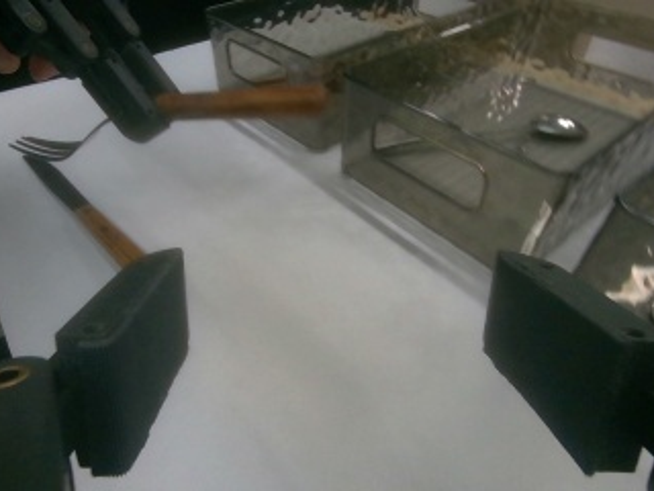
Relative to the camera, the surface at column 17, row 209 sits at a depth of 297 mm.
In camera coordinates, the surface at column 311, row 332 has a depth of 236 mm.
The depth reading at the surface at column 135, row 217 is 295 mm.
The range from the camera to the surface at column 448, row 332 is 241 mm.
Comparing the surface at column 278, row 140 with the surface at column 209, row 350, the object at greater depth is the surface at column 278, row 140.
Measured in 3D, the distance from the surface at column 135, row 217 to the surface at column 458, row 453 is 238 mm.
